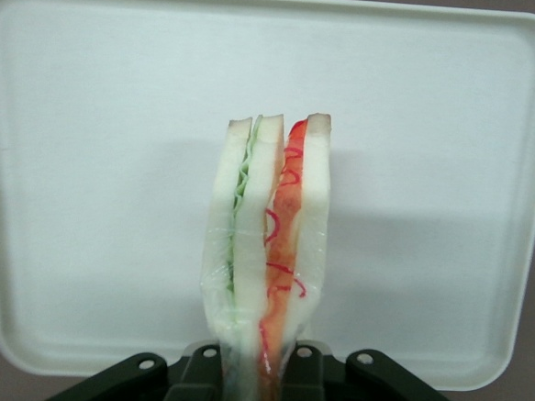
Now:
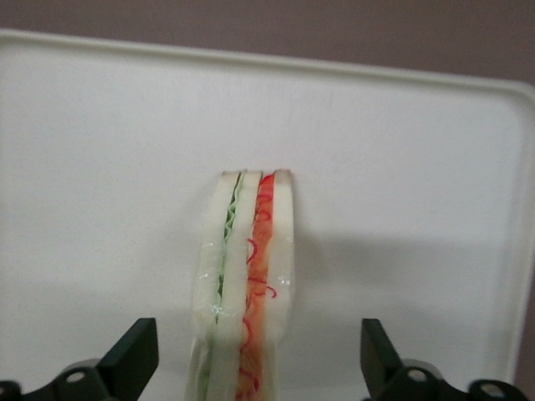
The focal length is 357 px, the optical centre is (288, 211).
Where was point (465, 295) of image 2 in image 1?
[476, 230]
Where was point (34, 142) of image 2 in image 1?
[46, 94]
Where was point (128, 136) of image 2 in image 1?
[139, 84]
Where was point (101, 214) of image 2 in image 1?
[117, 164]
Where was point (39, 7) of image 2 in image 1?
out of view
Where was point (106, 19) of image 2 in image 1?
out of view
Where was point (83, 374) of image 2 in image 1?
on the gripper
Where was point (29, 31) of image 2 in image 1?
out of view
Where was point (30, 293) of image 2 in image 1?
[55, 244]
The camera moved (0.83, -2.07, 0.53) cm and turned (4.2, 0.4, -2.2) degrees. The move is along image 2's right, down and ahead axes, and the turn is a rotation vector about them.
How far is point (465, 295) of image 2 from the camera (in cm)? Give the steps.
In image 1: (476, 230)
Lens distortion: small
Without the rotation = (476, 230) rotated by (-4.2, -0.4, 2.2) degrees = (473, 263)
Shift in y = 263 - 295 = -32 px
Pixels from centre = 263 - 211 = 52 px
Depth = (focal length * move down - pixels from centre * move ahead) / shift = (357 * (-2.07) - 52 * 0.53) / (-32) = (-738.99 - 27.56) / (-32) = -766.55 / (-32) = 24.0 cm
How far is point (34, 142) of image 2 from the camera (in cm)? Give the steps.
In image 1: (46, 94)
Lens distortion: small
Without the rotation = (46, 94) rotated by (-4.2, -0.4, 2.2) degrees = (52, 113)
Shift in y = 113 - 142 = -29 px
Pixels from centre = 113 - 211 = -98 px
Depth = (focal length * move down - pixels from centre * move ahead) / shift = (357 * (-2.07) - (-98) * 0.53) / (-29) = (-738.99 - (-51.94)) / (-29) = -687.05 / (-29) = 23.7 cm
